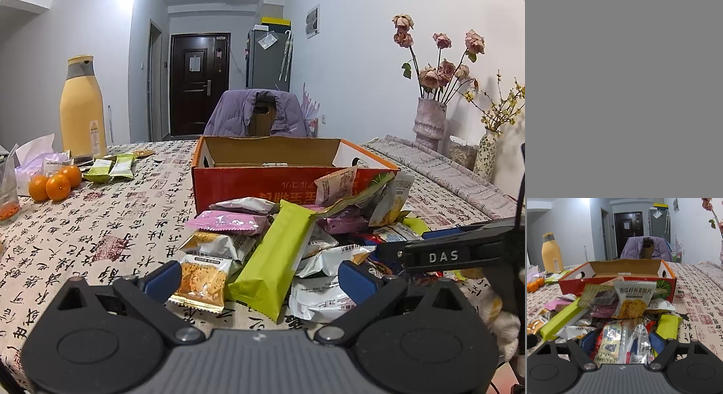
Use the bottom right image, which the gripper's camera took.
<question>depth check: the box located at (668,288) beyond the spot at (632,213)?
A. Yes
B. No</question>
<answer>B</answer>
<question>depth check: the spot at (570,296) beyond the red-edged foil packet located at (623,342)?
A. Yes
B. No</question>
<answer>A</answer>
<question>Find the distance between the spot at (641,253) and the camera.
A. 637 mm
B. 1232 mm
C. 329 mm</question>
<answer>B</answer>
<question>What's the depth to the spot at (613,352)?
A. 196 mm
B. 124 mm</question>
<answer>B</answer>
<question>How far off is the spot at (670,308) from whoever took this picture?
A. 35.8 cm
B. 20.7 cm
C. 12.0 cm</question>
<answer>B</answer>
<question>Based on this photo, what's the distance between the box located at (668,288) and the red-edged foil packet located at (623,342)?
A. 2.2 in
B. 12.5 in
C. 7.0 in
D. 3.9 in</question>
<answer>C</answer>
